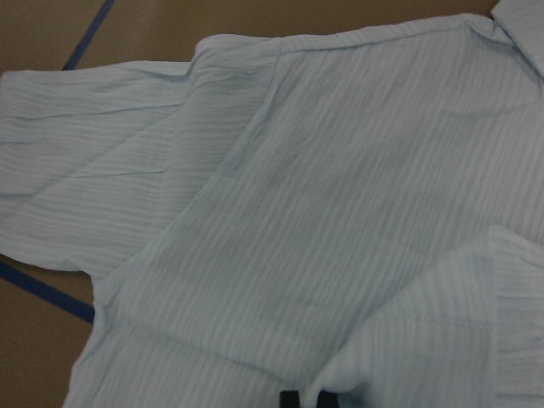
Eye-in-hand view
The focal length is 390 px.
**Question:** which is nearer, pixel (48, 104) or pixel (331, 354)
**Answer:** pixel (331, 354)

